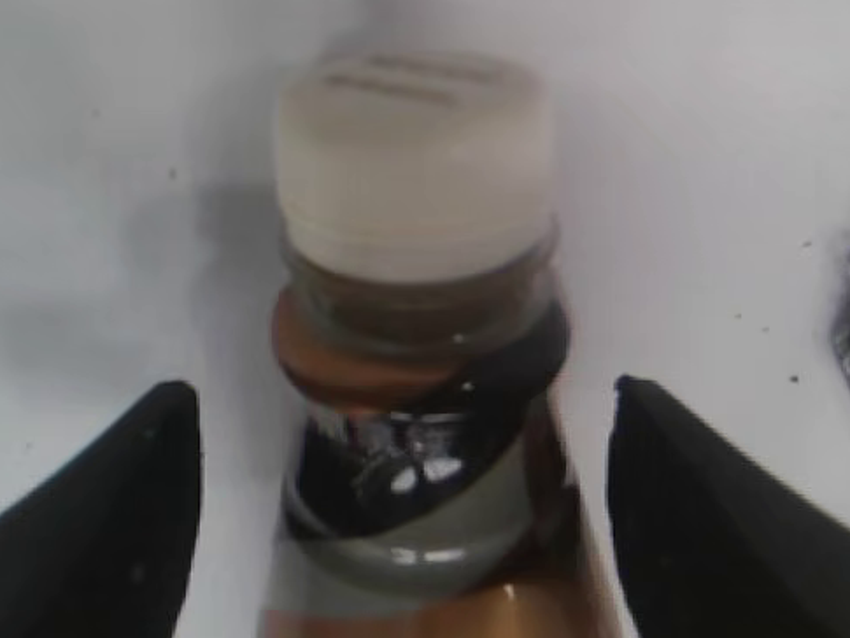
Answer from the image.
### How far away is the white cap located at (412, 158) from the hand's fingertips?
around 5 cm

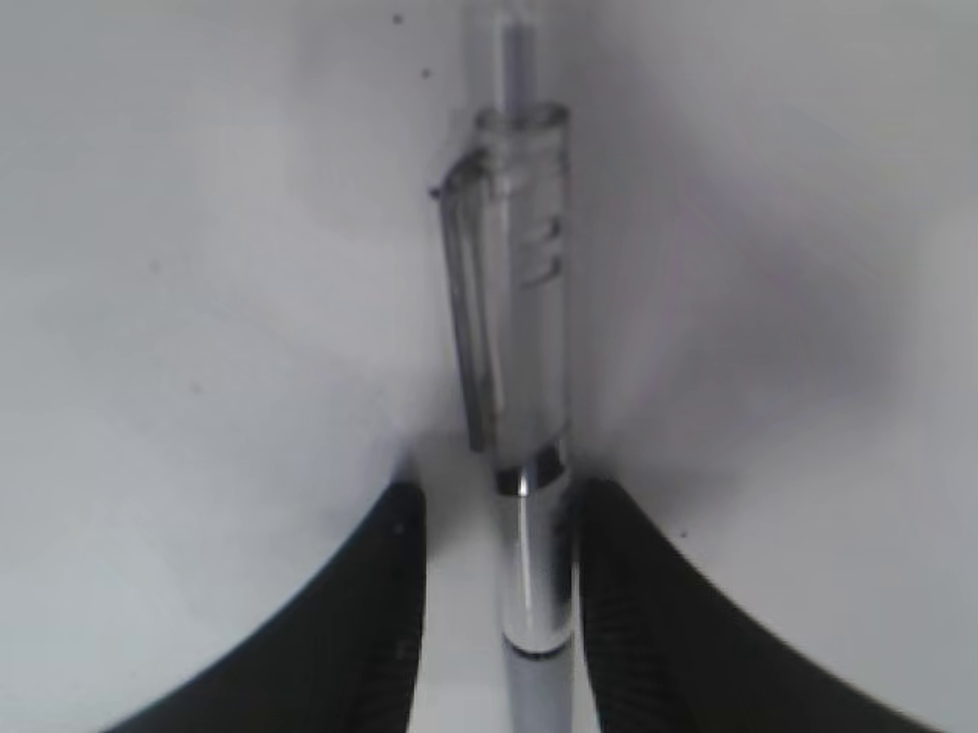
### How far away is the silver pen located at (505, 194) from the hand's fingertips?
around 6 cm

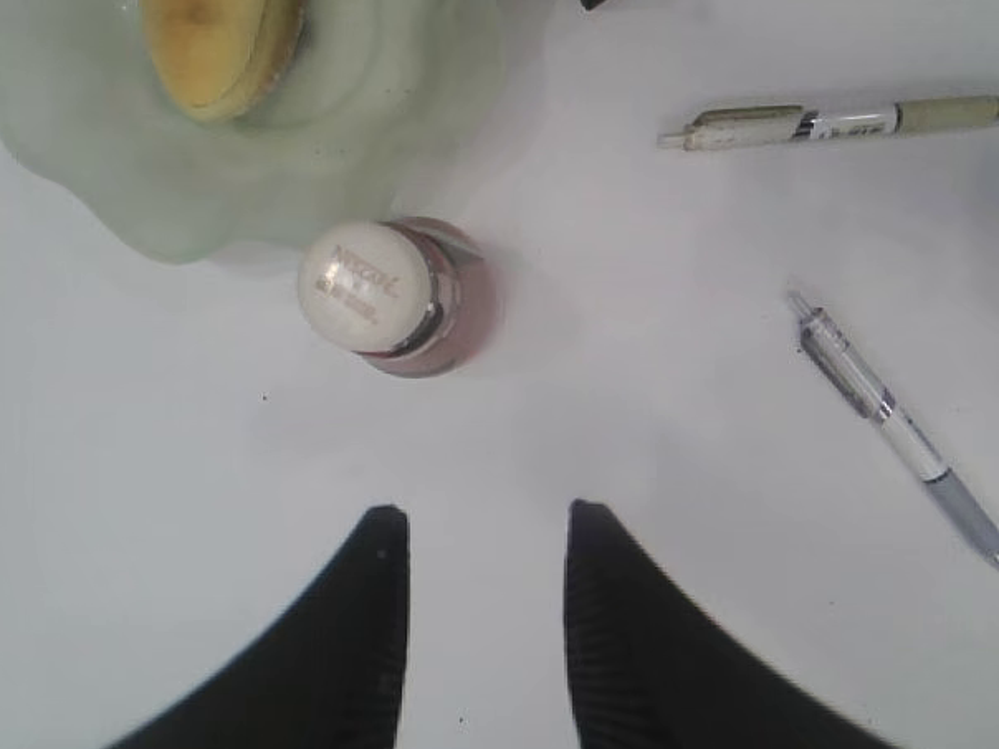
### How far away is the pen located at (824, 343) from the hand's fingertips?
around 26 cm

